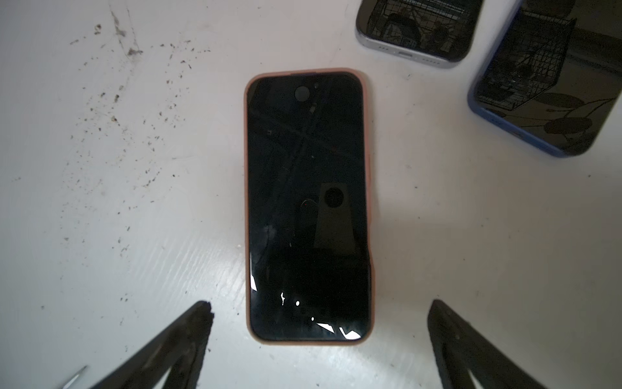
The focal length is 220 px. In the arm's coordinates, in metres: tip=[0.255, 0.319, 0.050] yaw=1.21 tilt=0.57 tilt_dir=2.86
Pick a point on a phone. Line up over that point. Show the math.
Phone: pixel (309, 295)
Going straight down, the gripper lands at: (319, 288)
Gap right in the picture: about -0.006 m
Gap up in the picture: about -0.003 m
Picture right, in the arm's axes = (cos(yaw), sin(yaw)) = (cos(1.21), sin(1.21)) = (0.353, 0.936)
Picture up, in the arm's axes = (-sin(yaw), cos(yaw)) = (-0.936, 0.353)
Move = gap right * picture right + gap up * picture up = -0.006 * (0.353, 0.936) + (-0.003) * (-0.936, 0.353) = (0.001, -0.007) m
Goal = tip + move = (0.255, 0.319) + (0.001, -0.007) = (0.256, 0.312) m
Distance to move = sqrt(0.001^2 + (-0.007)^2) = 0.007 m
Lined up before the move (within 0.02 m)? 0.007 < 0.02, so yes
